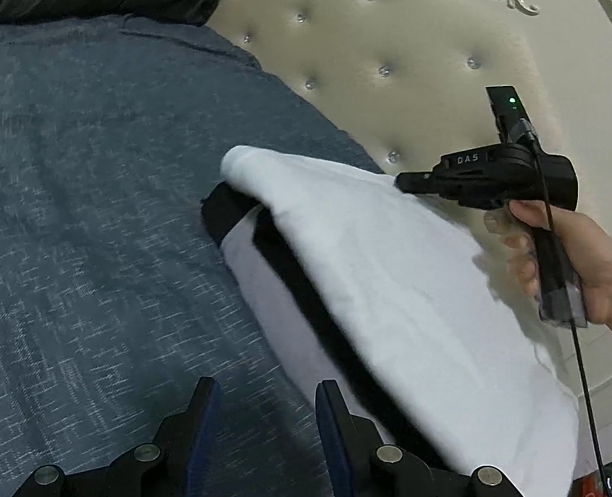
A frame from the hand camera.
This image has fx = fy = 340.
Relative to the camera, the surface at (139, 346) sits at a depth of 19.1 cm.
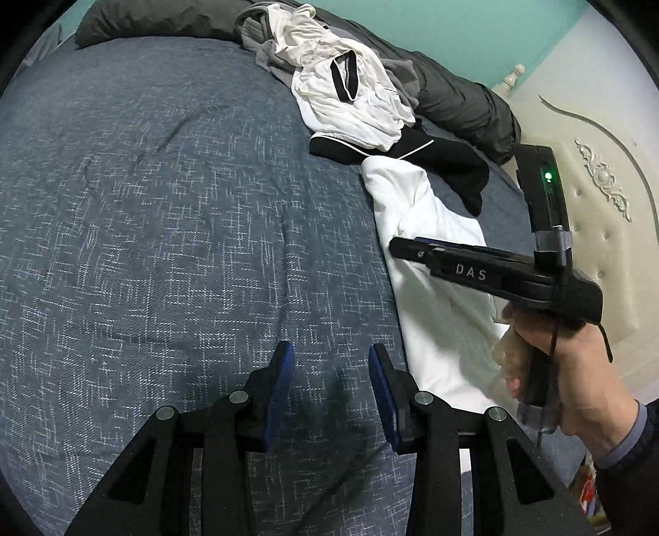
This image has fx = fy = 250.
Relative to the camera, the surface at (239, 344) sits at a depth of 14.4 cm.
